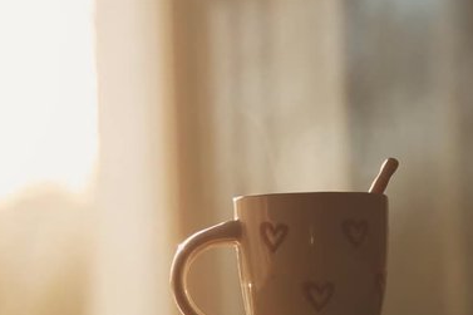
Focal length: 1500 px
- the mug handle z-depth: 863 mm
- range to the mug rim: 821 mm
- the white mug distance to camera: 821 mm
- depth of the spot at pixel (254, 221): 840 mm
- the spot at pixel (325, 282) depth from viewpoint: 818 mm
